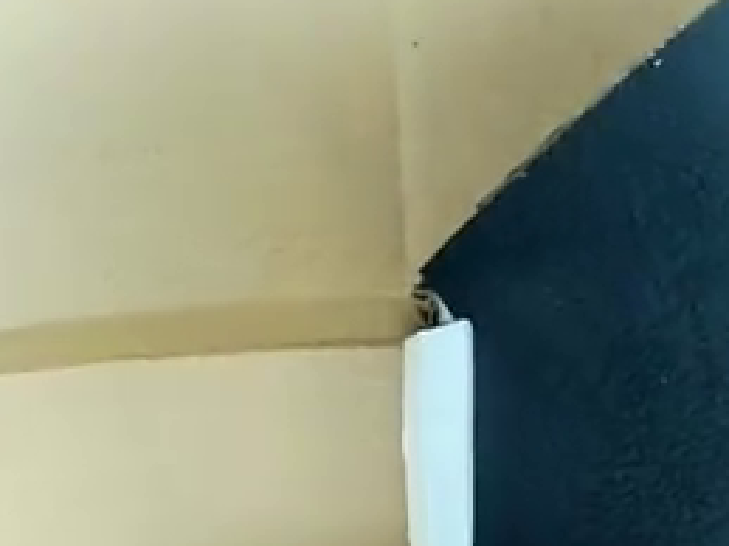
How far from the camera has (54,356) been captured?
11.8 cm

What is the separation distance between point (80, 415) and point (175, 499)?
0.097ft

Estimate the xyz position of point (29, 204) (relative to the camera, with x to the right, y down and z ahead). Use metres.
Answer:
(-0.077, -0.021, 0.123)

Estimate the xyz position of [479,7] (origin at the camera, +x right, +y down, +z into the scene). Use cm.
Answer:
(2.0, -5.4, 10.8)

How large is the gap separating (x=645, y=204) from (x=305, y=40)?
0.071 m

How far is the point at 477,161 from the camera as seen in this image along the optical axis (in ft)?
0.354

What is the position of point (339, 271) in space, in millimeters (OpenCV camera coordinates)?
(-4, 0, 102)

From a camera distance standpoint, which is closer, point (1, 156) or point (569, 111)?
point (569, 111)

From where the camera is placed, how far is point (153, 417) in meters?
0.112

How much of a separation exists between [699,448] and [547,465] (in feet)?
0.096

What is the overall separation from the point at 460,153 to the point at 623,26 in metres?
0.046

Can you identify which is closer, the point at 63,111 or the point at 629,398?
the point at 629,398

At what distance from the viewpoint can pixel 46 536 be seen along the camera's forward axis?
0.401 ft

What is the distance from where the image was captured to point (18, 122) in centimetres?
13.0

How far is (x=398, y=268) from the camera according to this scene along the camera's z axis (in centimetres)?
10.3

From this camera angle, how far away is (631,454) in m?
0.096

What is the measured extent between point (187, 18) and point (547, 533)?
0.430 feet

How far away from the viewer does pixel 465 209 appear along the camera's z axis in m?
0.108

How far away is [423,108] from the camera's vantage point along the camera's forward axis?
0.106m

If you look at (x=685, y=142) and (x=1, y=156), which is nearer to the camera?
(x=685, y=142)

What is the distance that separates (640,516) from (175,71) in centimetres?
12.9
